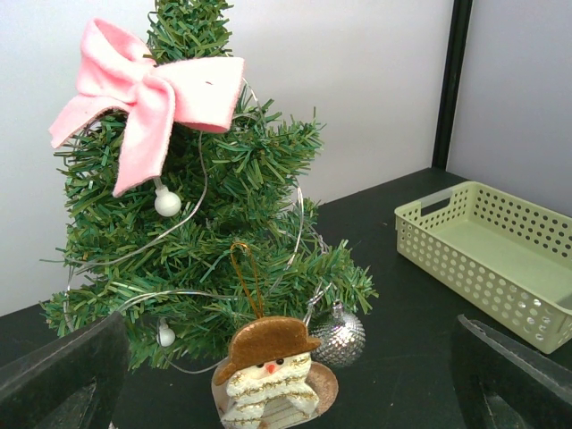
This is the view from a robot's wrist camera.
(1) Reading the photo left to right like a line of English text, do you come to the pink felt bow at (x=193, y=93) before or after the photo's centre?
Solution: before
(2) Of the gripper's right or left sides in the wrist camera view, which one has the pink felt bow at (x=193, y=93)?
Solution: left
